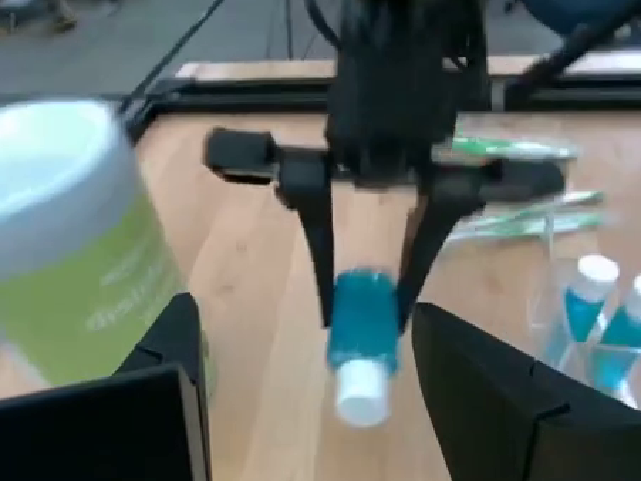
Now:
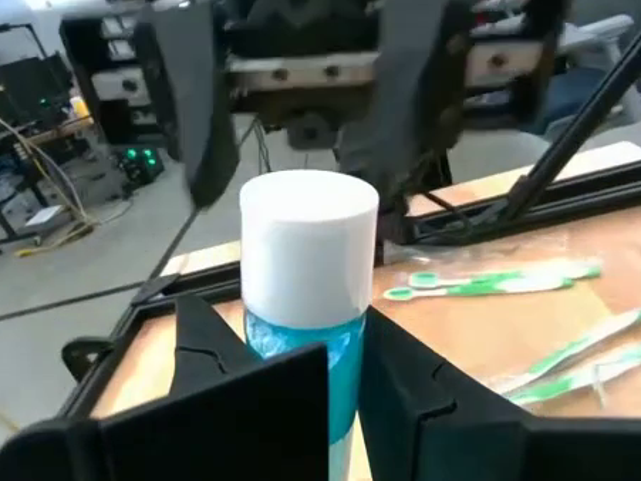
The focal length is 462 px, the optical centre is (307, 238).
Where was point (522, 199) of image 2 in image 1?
[533, 82]
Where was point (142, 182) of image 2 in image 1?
out of view
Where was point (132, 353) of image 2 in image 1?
[147, 140]
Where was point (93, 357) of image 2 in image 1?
hidden
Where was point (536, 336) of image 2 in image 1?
hidden
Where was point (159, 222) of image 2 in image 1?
[149, 36]
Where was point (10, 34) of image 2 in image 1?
out of view
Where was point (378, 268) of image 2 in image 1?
hidden
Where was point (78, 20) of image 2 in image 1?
moved
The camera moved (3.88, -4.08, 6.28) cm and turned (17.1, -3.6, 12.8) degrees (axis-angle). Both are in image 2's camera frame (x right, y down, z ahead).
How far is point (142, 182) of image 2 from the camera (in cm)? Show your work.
In image 1: out of view, so can't triangulate
Depth ≈ 465.3 cm
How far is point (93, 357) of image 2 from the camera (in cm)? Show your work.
In image 1: hidden, so can't triangulate
Depth ≈ 58.3 cm
